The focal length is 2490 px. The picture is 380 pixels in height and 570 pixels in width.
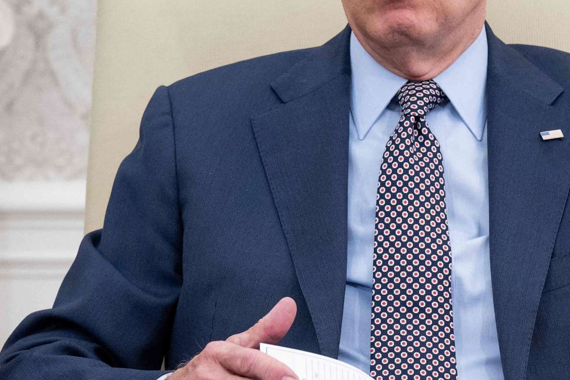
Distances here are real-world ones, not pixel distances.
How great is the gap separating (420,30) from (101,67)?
723mm

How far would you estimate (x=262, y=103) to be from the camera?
3.37 meters

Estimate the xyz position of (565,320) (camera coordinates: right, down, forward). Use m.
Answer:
(0.34, 0.16, 3.06)

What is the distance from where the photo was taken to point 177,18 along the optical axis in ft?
12.4

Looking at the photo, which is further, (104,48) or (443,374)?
(104,48)

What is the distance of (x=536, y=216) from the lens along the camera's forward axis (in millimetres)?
3106

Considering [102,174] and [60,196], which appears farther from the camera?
[60,196]

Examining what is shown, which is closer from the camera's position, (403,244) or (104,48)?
(403,244)

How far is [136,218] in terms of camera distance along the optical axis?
3216 mm

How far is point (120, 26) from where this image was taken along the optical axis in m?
3.78

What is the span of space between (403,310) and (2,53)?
234cm

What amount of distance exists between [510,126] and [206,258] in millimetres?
441

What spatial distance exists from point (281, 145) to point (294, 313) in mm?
668

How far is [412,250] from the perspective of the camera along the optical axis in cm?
310

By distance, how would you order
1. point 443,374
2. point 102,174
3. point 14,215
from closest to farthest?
point 443,374 → point 102,174 → point 14,215

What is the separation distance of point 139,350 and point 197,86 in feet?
1.46

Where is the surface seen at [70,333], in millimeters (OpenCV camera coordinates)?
(-265, 177, 3079)

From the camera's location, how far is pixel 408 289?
121 inches

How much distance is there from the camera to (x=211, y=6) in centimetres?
381

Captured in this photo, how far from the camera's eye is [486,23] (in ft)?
11.7

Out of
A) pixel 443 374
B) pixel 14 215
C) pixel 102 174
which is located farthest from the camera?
pixel 14 215

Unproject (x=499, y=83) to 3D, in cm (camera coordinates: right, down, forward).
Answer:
(29, -14, 334)

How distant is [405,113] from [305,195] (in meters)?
0.20
